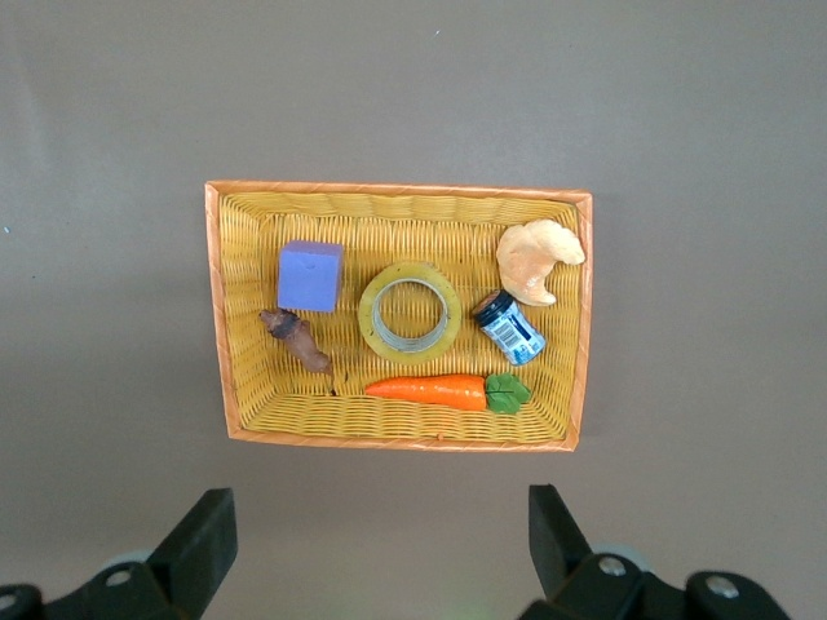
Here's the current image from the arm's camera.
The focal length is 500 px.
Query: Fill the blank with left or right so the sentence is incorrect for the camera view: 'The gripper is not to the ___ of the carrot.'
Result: Left
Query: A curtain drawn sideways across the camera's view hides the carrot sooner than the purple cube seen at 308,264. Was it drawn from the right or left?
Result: Right
